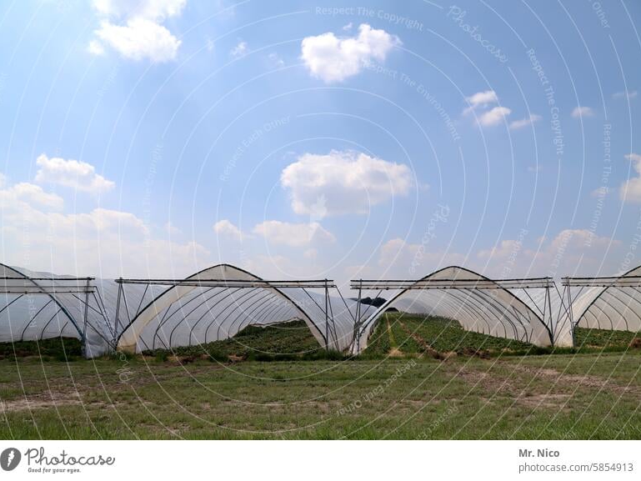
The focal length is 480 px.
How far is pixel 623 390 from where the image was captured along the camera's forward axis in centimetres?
1165

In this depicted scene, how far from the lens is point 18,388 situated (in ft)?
42.2

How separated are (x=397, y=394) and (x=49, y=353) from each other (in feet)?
54.9

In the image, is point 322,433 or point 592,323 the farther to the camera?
point 592,323

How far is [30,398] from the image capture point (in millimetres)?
11662

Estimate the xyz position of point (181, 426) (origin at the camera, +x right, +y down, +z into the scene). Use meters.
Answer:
(-2.51, 3.35, 8.70)

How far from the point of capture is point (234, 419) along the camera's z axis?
9.02 meters

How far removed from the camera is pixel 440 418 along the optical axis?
8.86 m

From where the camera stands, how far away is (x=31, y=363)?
1816cm

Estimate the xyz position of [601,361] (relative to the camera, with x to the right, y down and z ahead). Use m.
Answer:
(9.99, 4.30, 17.28)

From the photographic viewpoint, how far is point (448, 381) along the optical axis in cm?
1370

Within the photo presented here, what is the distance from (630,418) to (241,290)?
20.2 m

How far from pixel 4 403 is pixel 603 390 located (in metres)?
14.0

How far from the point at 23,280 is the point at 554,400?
69.1ft

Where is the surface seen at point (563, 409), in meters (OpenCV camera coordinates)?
(4.87, 3.39, 9.73)

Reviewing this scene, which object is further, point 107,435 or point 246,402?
point 246,402

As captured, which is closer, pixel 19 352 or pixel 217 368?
pixel 217 368

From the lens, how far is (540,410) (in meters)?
9.74

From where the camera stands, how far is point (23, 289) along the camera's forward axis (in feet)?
70.0

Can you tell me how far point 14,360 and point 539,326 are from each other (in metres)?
22.7

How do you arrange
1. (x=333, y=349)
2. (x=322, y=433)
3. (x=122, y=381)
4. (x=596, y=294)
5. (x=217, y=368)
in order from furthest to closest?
(x=596, y=294)
(x=333, y=349)
(x=217, y=368)
(x=122, y=381)
(x=322, y=433)

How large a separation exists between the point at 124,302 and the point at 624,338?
84.2ft

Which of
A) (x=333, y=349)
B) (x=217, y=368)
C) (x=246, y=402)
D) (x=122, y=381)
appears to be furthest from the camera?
(x=333, y=349)
